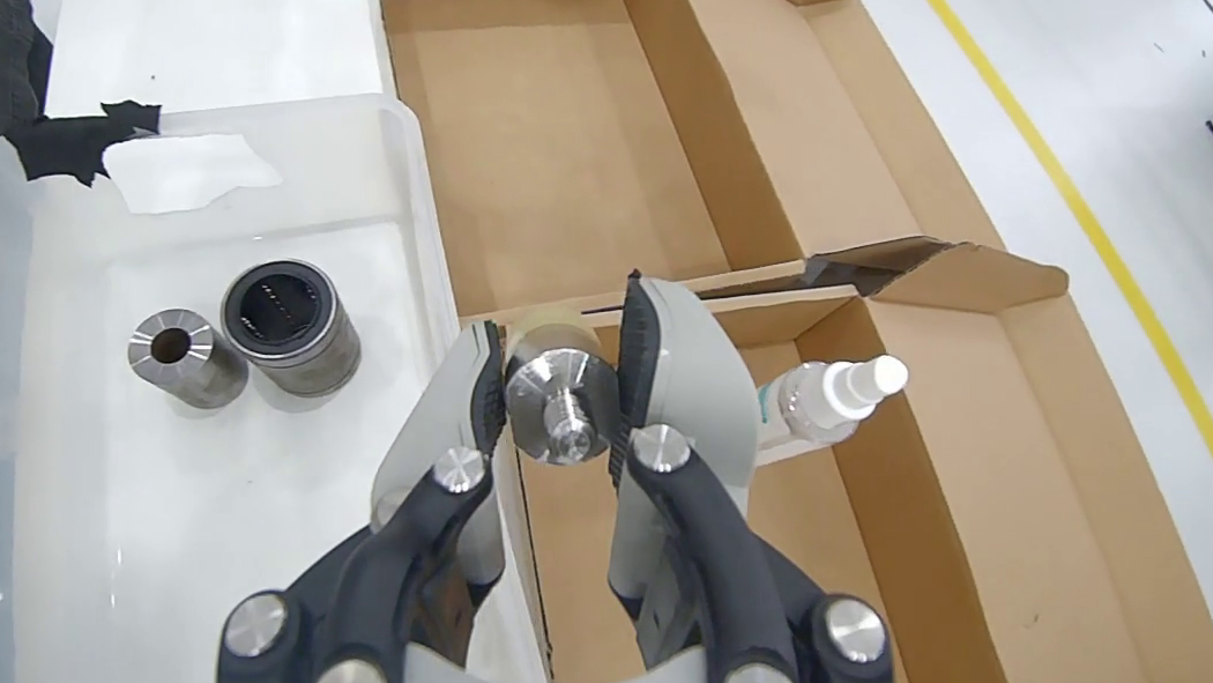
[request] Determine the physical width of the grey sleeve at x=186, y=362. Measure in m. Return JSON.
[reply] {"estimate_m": 0.036}
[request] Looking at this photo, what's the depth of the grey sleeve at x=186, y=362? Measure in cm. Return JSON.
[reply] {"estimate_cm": 25.5}
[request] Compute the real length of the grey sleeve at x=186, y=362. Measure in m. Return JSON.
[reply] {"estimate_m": 0.059}
